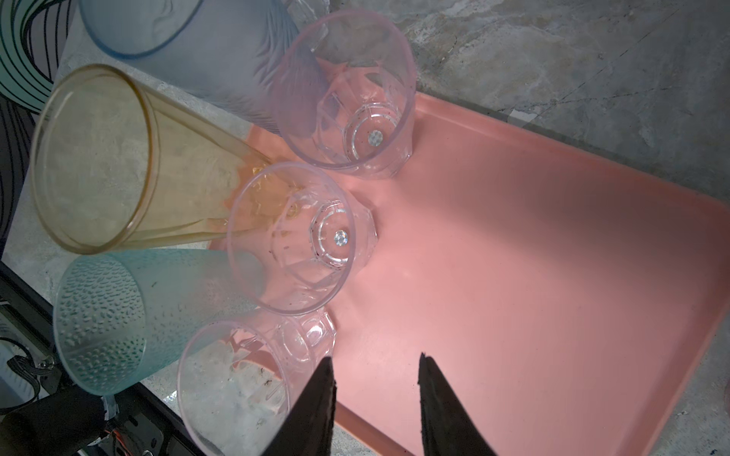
Q1. Suppose someone pokes the salmon-pink tray located at (546, 271) so it slides left in the picture; does it go away from the centre or toward the centre of the frame?
A1. Toward the centre.

Q2. To centre the salmon-pink tray located at (546, 271) in the photo, should the camera be panned left or right?
A2. Right.

